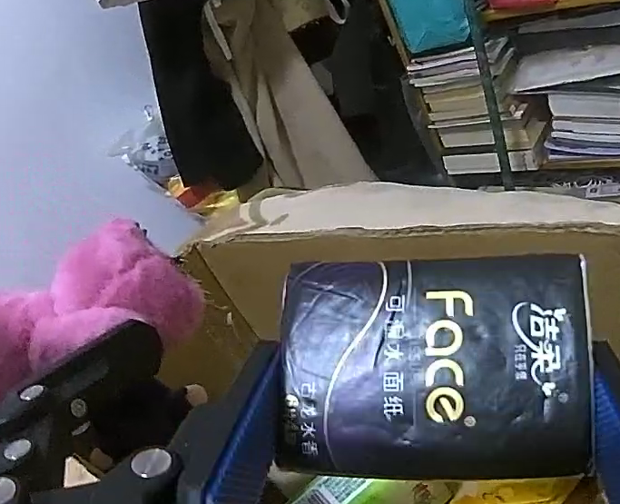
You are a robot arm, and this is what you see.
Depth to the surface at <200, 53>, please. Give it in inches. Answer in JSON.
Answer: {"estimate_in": 42.3}
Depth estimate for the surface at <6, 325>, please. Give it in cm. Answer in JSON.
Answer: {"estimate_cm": 17.3}
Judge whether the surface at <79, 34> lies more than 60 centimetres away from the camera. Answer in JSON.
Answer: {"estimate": true}
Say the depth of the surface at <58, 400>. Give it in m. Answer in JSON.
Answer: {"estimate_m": 0.133}
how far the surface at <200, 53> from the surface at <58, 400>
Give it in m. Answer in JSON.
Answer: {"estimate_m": 1.050}
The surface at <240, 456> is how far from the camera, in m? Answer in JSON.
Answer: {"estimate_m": 0.088}
